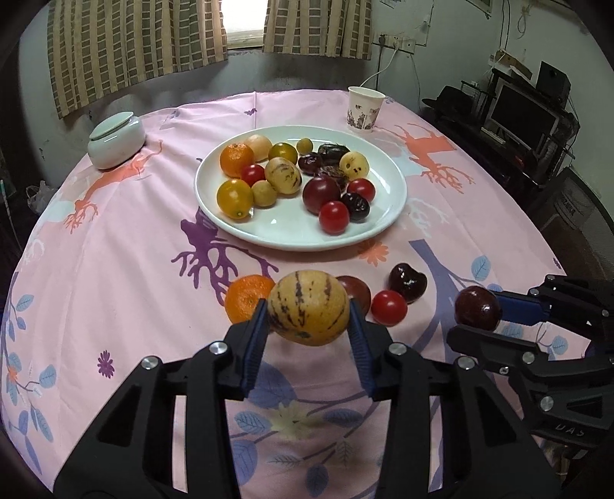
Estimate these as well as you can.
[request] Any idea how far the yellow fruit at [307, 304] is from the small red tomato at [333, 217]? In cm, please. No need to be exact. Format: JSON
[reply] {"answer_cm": 13}
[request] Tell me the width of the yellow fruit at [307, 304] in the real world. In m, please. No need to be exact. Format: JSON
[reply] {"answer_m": 0.04}
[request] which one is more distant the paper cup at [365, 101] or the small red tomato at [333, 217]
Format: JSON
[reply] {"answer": "paper cup"}
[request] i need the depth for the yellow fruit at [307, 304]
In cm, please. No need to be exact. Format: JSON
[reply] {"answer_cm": 10}
